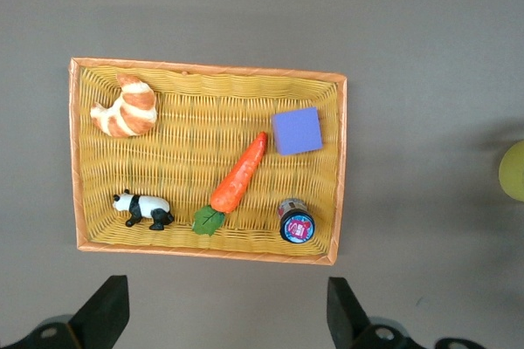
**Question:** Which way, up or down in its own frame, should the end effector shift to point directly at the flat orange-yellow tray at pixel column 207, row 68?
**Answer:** up

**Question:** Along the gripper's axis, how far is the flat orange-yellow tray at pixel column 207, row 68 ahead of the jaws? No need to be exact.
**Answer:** approx. 329 mm

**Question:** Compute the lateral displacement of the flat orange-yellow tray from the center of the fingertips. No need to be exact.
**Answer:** left by 49 mm

